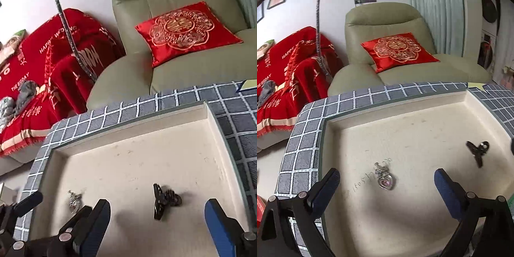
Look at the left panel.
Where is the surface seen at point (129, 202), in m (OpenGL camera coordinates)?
(0.000, -0.091, -0.203)

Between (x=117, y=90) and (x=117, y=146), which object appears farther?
(x=117, y=90)

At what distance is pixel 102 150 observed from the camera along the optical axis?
29.4cm

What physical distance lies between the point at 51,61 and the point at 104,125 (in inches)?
29.68

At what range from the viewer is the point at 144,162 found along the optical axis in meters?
0.236

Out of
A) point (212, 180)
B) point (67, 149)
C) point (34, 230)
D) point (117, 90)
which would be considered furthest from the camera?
point (117, 90)

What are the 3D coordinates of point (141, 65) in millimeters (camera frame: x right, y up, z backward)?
(50, 280, -732)

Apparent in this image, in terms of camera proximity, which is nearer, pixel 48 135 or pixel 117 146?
pixel 117 146

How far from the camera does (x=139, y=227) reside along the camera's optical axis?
174mm

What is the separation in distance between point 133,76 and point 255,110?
48.1cm

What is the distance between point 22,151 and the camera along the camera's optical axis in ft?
3.819

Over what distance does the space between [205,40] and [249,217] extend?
2.360 feet

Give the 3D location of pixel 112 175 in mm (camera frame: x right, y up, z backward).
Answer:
(-25, -67, -246)

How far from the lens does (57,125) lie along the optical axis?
1.474ft

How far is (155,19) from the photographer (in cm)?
79.1

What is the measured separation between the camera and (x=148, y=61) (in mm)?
794

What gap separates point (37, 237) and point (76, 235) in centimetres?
21.3

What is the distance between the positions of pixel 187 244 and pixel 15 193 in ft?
5.714

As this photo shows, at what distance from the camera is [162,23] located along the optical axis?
2.420ft

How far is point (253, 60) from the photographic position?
0.448 meters

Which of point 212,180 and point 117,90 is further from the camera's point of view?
point 117,90

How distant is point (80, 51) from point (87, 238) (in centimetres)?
102.6

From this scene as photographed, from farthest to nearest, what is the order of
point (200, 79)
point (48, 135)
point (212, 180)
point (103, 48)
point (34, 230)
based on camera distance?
1. point (103, 48)
2. point (200, 79)
3. point (48, 135)
4. point (34, 230)
5. point (212, 180)
